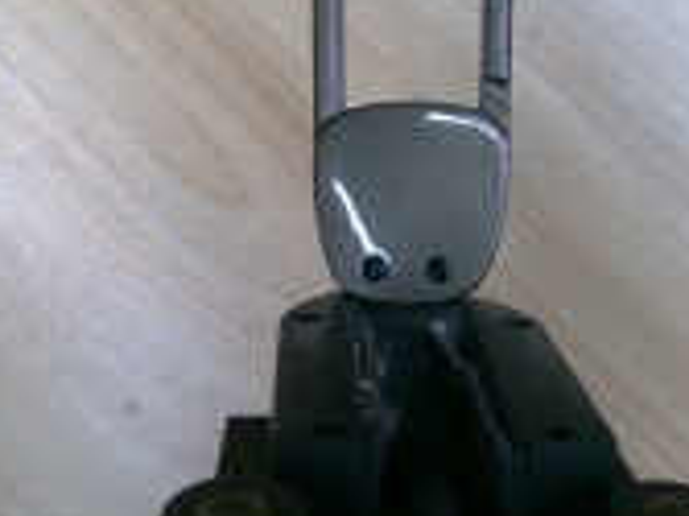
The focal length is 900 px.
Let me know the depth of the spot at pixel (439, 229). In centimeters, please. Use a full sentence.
The spot at pixel (439, 229) has a depth from the camera of 9.8 cm.
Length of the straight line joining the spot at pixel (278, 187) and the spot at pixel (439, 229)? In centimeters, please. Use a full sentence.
The Euclidean distance from the spot at pixel (278, 187) to the spot at pixel (439, 229) measures 5.9 cm.
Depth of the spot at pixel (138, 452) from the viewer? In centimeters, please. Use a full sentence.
The range from the camera to the spot at pixel (138, 452) is 15.6 cm.
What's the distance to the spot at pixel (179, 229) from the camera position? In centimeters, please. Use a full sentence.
The spot at pixel (179, 229) is at a depth of 15.3 cm.
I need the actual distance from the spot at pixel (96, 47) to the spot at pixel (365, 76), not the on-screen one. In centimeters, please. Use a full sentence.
A straight line from the spot at pixel (96, 47) to the spot at pixel (365, 76) would be 4.4 cm long.
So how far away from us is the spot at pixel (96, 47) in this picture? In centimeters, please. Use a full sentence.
From the lens, the spot at pixel (96, 47) is about 15.0 cm away.
